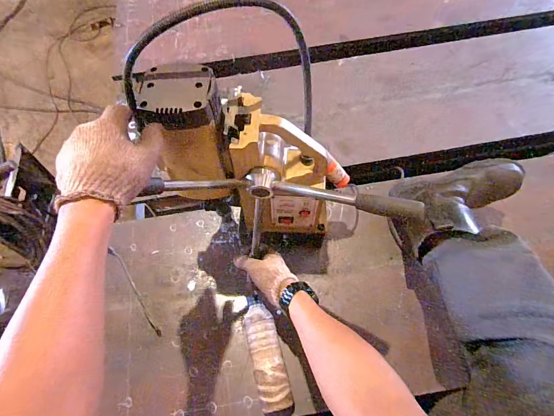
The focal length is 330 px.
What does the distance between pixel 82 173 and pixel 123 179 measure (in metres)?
0.04

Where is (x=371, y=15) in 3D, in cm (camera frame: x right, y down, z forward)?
(40.8, -82.7, 148.5)

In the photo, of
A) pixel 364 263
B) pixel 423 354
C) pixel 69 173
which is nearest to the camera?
pixel 69 173

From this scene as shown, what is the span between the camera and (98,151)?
0.34m

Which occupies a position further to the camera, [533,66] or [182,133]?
[533,66]

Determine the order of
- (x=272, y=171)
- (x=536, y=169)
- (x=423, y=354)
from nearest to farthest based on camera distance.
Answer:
(x=272, y=171)
(x=423, y=354)
(x=536, y=169)

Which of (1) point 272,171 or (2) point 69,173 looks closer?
(2) point 69,173

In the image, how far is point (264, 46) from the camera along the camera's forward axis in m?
1.30

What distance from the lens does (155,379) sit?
65.4 cm

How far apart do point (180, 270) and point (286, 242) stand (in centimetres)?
26.3

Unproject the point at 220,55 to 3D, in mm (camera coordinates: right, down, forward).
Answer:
(-216, -572, 1269)

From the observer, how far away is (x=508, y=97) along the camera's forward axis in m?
1.11

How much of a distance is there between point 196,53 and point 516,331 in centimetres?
123.8

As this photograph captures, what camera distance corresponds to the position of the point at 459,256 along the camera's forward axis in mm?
631

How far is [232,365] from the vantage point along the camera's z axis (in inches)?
26.47

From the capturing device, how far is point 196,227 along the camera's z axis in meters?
0.83

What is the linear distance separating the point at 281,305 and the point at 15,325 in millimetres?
391

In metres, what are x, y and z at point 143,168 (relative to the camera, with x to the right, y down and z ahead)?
(-0.151, -0.044, 0.369)

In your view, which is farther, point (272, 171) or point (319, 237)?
point (319, 237)

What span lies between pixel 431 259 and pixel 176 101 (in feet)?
1.80

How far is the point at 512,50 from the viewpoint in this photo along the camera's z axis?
1.11m

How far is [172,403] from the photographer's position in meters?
0.63

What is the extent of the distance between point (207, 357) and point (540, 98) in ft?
4.16
